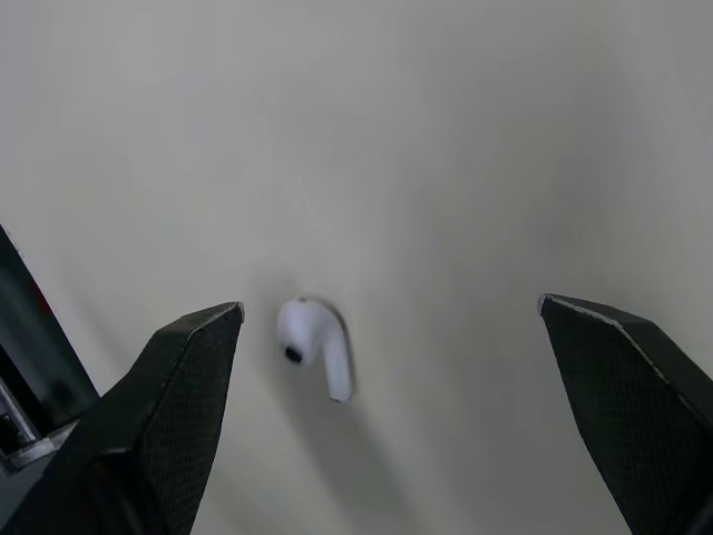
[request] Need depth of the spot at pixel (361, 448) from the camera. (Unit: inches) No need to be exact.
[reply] 5 inches
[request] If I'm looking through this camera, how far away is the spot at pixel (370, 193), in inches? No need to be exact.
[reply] 4 inches
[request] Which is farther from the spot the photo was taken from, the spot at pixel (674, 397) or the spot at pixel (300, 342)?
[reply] the spot at pixel (300, 342)
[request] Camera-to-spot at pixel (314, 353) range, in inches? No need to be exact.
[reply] 5 inches
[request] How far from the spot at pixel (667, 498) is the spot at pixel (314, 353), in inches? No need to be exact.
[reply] 3 inches
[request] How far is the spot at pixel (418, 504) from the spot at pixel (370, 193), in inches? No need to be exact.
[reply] 4 inches
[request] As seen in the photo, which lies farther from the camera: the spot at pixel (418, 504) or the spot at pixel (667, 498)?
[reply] the spot at pixel (418, 504)
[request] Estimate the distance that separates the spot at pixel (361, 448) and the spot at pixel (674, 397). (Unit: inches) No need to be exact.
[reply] 3 inches
